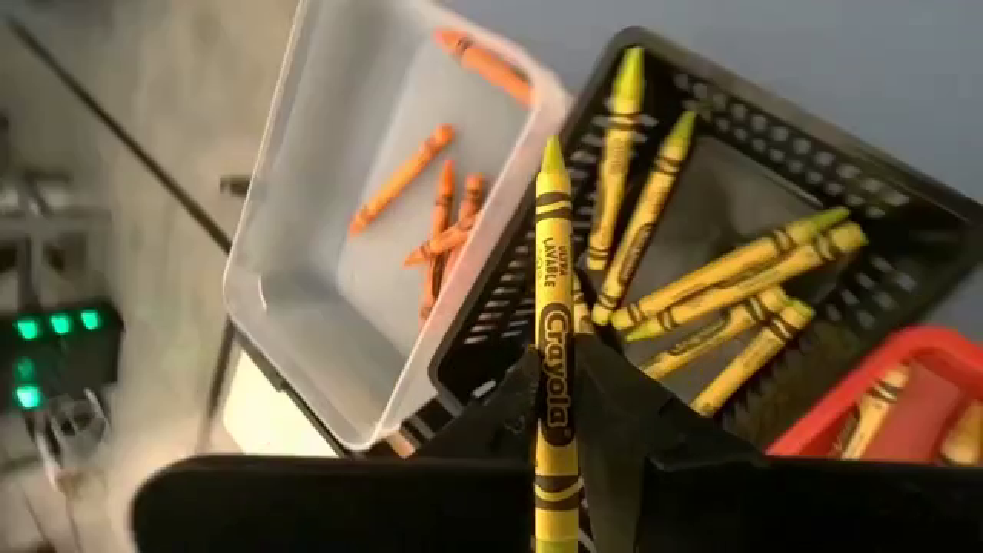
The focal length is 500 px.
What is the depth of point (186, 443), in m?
2.322
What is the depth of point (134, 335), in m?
2.490
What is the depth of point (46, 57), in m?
2.620
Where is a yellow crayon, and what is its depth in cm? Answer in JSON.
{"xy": [790, 237], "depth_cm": 17.0}
